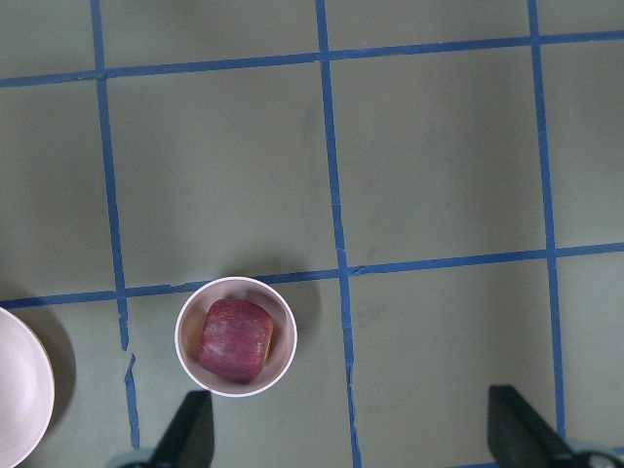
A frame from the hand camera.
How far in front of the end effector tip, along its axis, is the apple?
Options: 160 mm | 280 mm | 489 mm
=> 280 mm
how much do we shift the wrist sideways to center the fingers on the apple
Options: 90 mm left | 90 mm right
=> 90 mm left
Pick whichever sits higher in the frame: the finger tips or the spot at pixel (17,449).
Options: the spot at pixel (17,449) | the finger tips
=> the finger tips
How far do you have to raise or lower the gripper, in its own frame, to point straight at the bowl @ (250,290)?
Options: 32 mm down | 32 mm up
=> 32 mm down
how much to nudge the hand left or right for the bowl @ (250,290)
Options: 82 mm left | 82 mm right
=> 82 mm left
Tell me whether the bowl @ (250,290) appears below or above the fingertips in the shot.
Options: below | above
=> above
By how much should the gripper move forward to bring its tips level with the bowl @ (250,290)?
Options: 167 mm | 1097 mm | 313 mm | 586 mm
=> 313 mm
